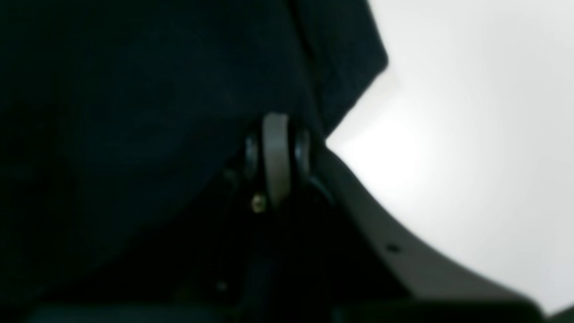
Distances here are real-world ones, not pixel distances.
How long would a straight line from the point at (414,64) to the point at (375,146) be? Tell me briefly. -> Looks like 1.9 in.
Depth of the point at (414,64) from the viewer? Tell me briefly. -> Maybe 5.6 in.
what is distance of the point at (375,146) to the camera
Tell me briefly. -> I'd say 5.6 in.
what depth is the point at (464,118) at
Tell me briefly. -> The depth is 5.8 in.
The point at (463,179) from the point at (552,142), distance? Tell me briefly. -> Approximately 2.3 in.
